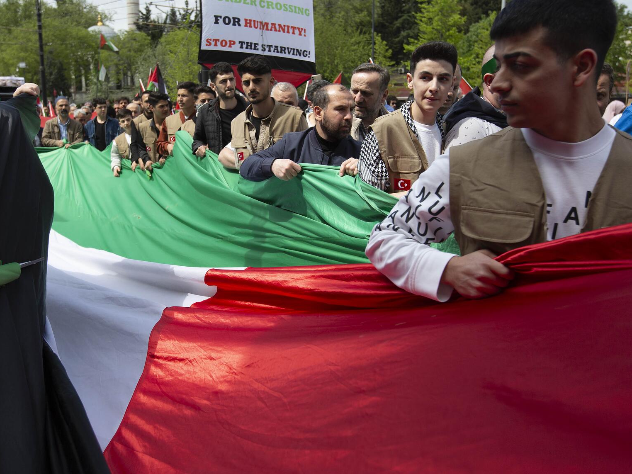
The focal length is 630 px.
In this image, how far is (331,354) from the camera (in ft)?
6.59

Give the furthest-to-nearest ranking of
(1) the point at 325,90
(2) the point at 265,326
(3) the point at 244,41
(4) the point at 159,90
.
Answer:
(4) the point at 159,90 → (3) the point at 244,41 → (1) the point at 325,90 → (2) the point at 265,326

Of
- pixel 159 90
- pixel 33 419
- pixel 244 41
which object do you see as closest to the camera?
pixel 33 419

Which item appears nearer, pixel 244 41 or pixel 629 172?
pixel 629 172

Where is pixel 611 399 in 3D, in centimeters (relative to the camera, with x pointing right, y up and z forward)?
(73, -40, 161)

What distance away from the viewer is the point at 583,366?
5.48 feet

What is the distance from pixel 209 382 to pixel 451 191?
3.52 ft

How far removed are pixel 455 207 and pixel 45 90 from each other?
2964 cm

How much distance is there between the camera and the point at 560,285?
5.98 feet

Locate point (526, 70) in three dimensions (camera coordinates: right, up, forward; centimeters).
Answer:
(59, 46, 180)

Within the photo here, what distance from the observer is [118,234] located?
18.1ft

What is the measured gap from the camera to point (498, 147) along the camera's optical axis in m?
1.94

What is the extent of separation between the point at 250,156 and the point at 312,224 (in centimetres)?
79

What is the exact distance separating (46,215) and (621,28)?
114 feet

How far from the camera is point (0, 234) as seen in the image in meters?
2.14

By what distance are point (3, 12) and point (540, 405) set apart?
3114 inches

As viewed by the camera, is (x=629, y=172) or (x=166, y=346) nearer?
(x=629, y=172)

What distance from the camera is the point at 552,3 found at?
69.2 inches

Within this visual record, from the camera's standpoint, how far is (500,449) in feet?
5.39

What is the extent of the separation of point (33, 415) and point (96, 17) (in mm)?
82290

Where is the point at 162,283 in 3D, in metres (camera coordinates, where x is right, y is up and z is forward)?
(-0.86, -0.26, 3.50)

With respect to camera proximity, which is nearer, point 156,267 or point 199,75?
point 156,267

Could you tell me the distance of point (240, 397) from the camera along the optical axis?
2110mm
